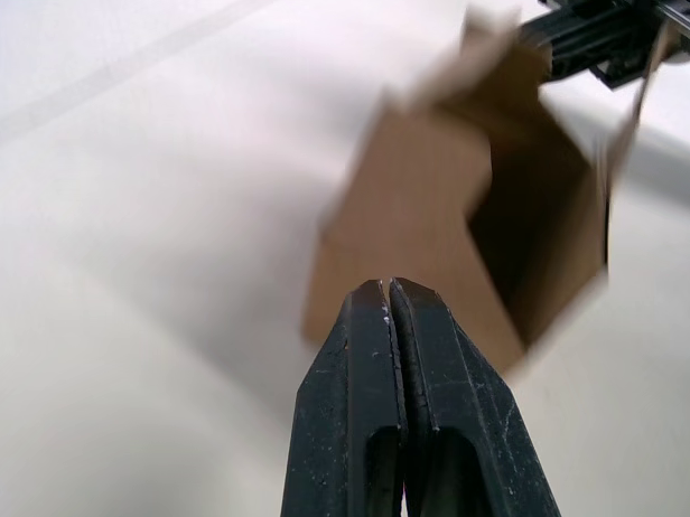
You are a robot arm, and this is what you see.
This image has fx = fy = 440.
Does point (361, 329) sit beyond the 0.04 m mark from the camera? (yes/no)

yes

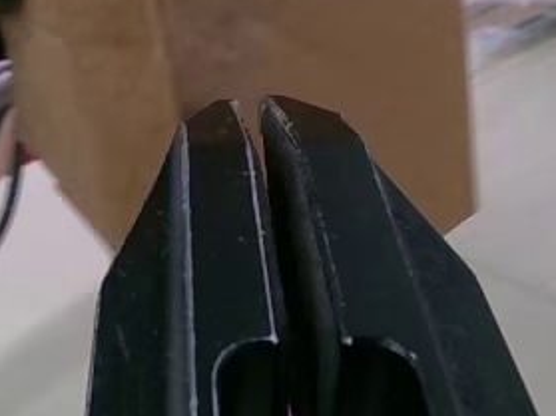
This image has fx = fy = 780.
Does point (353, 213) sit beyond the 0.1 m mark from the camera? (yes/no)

no

